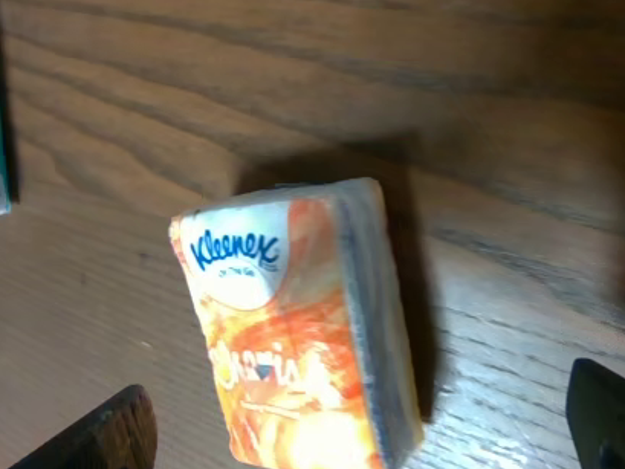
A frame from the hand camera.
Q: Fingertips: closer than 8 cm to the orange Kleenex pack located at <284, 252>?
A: Yes.
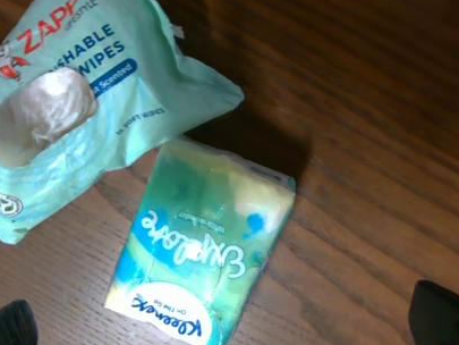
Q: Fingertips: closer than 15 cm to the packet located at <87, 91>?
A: Yes.
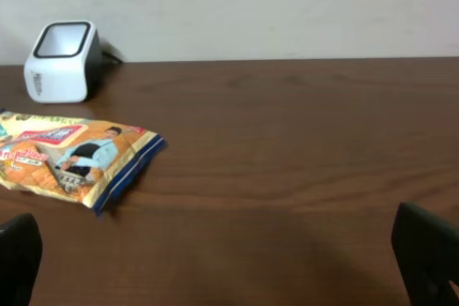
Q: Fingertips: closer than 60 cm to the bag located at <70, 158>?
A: Yes.
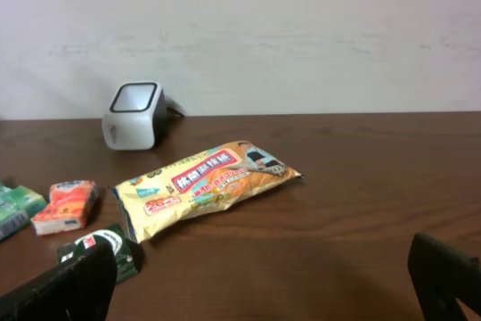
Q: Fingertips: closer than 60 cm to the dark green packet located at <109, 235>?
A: Yes.
